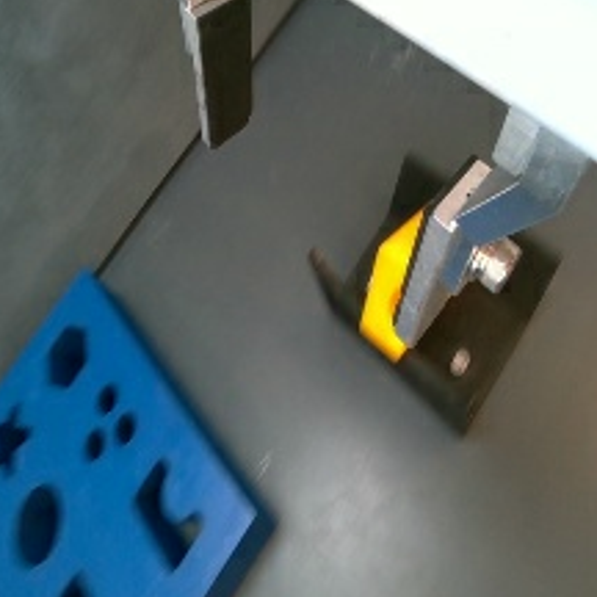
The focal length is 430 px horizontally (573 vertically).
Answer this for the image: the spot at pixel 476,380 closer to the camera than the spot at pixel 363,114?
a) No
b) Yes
b)
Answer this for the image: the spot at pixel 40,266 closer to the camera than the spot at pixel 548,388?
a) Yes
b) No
b)
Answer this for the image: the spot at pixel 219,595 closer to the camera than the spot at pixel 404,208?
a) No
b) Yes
b)
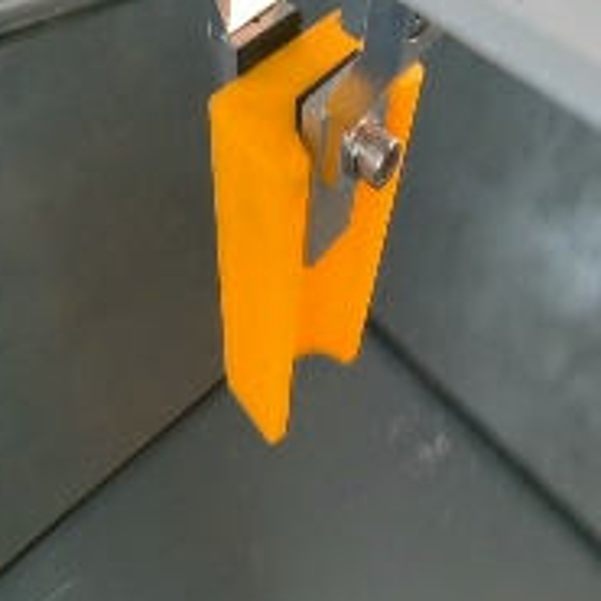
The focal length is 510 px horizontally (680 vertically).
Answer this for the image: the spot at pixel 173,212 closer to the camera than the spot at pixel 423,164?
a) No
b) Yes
b)
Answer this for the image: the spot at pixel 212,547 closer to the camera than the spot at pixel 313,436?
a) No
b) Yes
b)
